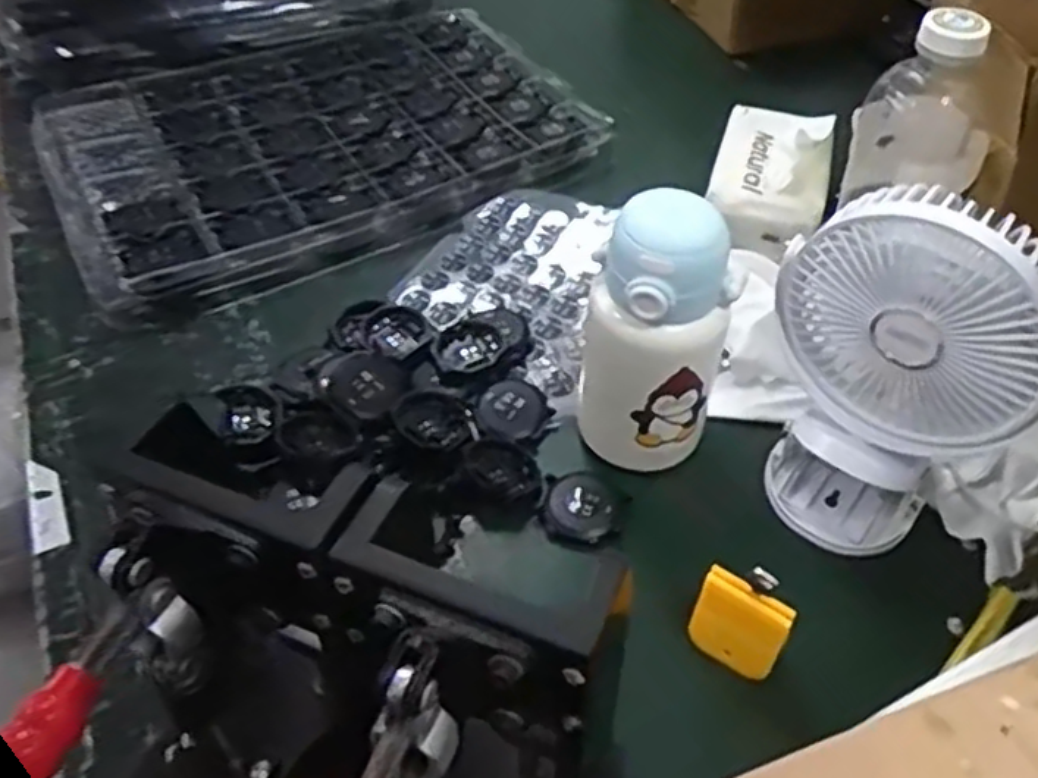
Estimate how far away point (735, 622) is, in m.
0.47
